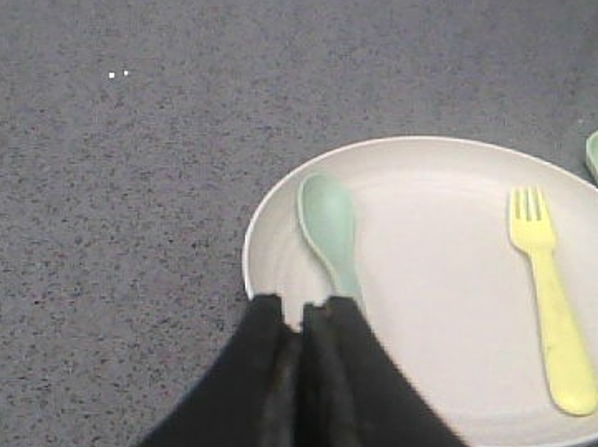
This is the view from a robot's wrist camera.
The spot at pixel 284,232 lies at roughly 45.2 centimetres from the camera.
The spot at pixel 285,446 lies at roughly 8.7 centimetres from the camera.
The spot at pixel 401,307 lies at roughly 43.4 centimetres from the camera.
The spot at pixel 471,325 lies at roughly 42.7 centimetres from the camera.
The spot at pixel 527,58 lies at roughly 65.5 centimetres from the camera.
The spot at pixel 214,113 lies at roughly 57.2 centimetres from the camera.
The range from the camera to the spot at pixel 590,128 is 57.7 centimetres.
